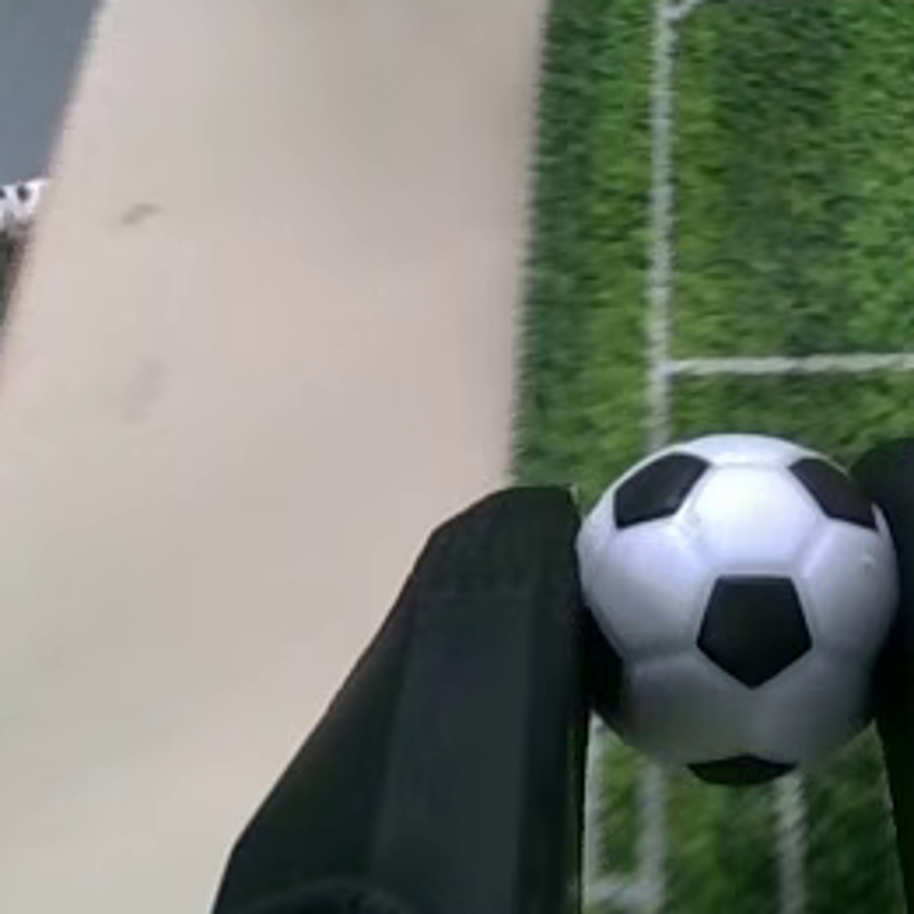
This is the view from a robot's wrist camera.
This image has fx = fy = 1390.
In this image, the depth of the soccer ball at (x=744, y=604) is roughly 3 inches.
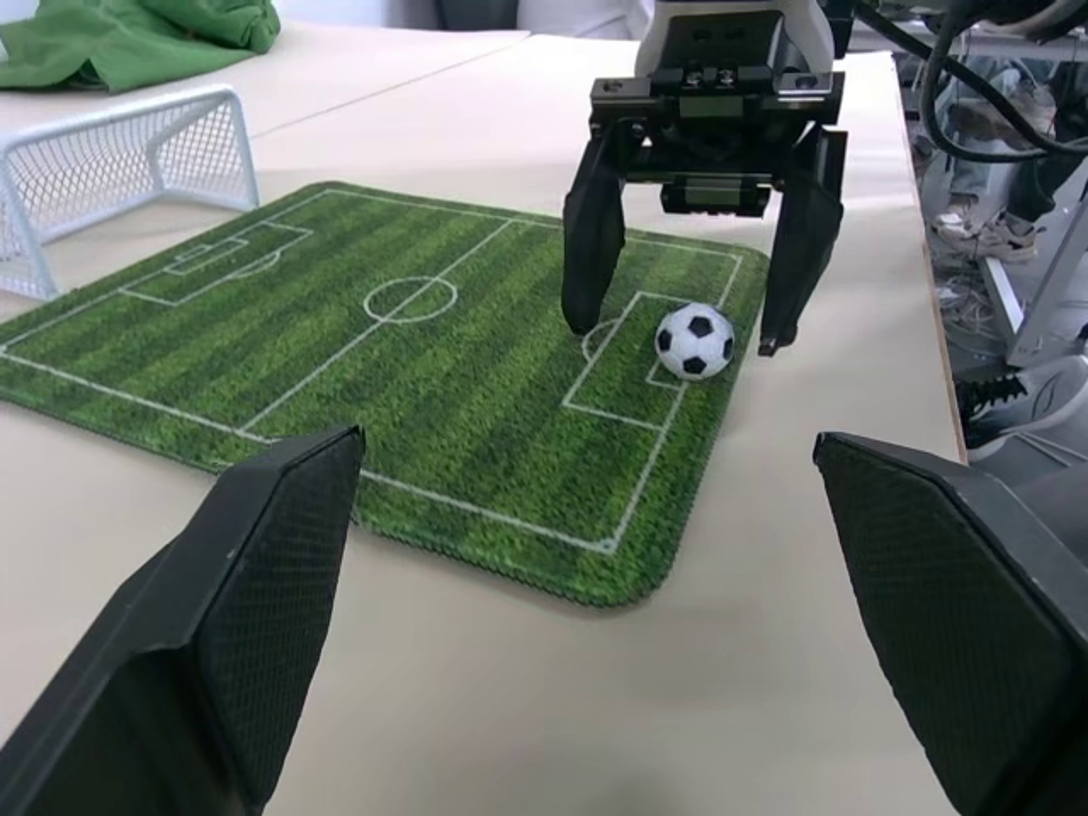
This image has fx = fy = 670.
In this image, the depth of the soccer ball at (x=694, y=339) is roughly 8 inches.
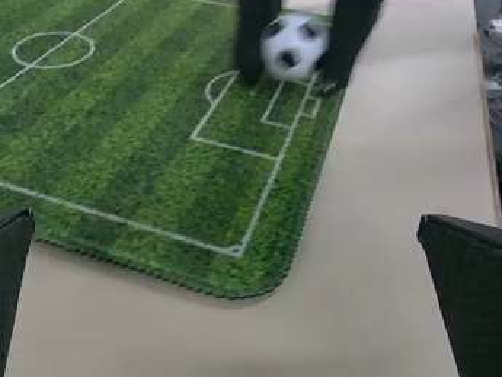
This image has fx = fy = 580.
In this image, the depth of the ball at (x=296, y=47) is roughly 8 inches.
